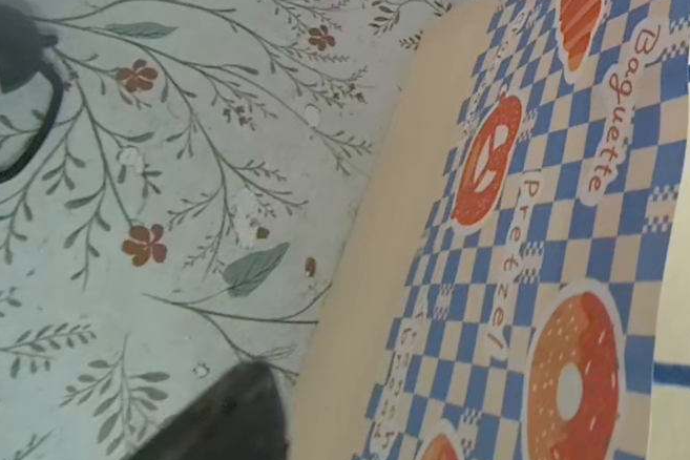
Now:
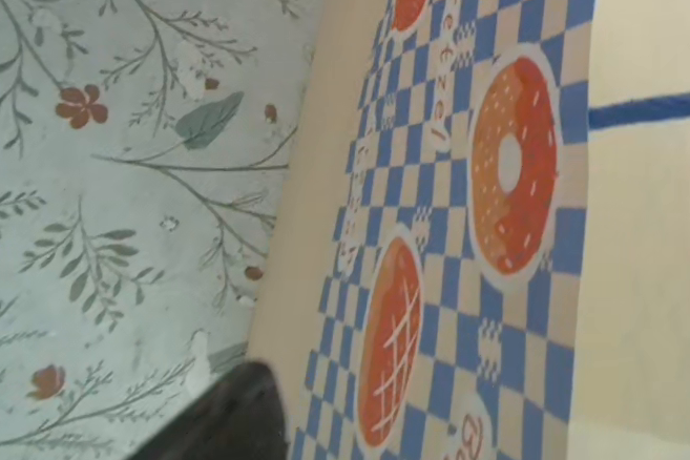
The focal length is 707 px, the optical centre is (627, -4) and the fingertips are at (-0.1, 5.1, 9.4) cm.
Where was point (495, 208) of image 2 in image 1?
[550, 432]
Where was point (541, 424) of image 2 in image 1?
out of view
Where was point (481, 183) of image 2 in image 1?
[538, 403]
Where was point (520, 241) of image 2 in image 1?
out of view
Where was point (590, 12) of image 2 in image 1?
[660, 271]
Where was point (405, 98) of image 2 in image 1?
[462, 293]
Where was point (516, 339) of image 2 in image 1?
out of view
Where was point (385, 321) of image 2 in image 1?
out of view
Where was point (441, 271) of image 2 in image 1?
out of view
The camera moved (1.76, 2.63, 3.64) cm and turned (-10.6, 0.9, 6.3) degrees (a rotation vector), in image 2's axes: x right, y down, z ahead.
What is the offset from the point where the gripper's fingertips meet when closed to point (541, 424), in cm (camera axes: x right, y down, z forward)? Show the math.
Same point in image 1: out of view, so can't triangulate
Depth by eye ≈ 13.9 cm
Right of the camera ≈ -1.7 cm
Down from the camera ≈ 7.9 cm
From the fingertips = (right, down, depth) - fingertips = (-1.7, 7.9, 13.9) - (-0.1, 5.1, 9.4) = (-1.6, 2.8, 4.5) cm
Would the fingertips close on that exact spot? no
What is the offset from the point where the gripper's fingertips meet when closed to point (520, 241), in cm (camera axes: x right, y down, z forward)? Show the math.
Same point in image 1: out of view, so can't triangulate
Depth by eye ≈ 15.8 cm
Right of the camera ≈ -2.4 cm
Down from the camera ≈ 5.1 cm
From the fingertips = (right, down, depth) - fingertips = (-2.4, 5.1, 15.8) - (-0.1, 5.1, 9.4) = (-2.3, 0.0, 6.4) cm
Would the fingertips close on that exact spot? no
